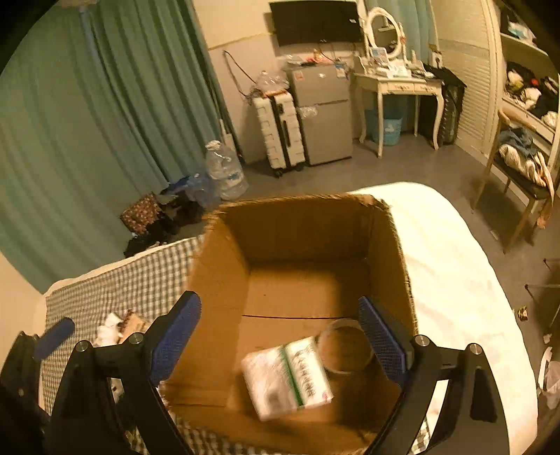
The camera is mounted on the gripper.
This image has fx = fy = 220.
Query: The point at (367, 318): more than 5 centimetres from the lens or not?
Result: Yes
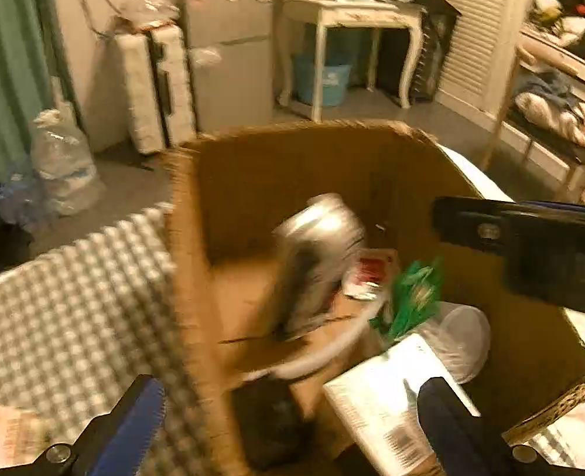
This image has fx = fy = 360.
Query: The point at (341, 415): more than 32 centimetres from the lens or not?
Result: No
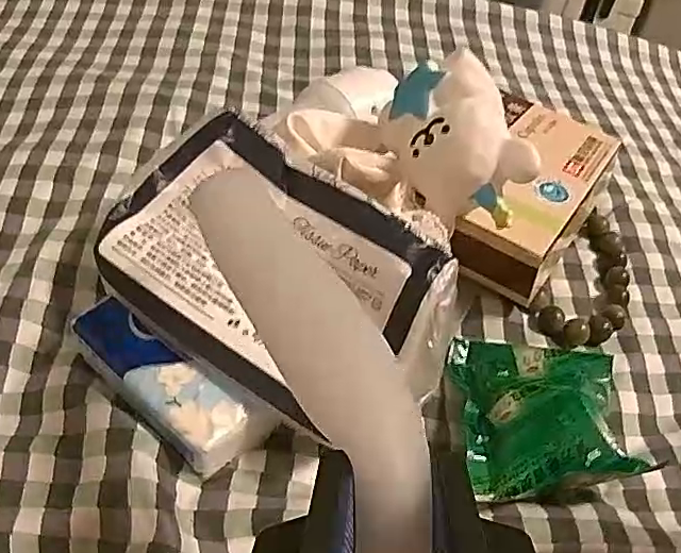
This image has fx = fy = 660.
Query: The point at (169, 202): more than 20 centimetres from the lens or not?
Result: Yes
